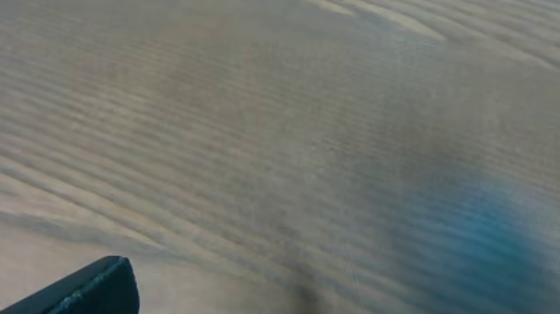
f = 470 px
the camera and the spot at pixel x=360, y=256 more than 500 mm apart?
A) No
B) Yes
A) No
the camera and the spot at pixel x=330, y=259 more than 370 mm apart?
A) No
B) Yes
A) No
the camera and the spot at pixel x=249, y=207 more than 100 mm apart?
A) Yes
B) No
A) Yes
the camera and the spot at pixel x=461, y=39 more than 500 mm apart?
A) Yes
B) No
B) No
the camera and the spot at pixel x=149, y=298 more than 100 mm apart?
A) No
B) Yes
B) Yes
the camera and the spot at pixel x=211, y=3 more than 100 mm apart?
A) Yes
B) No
A) Yes
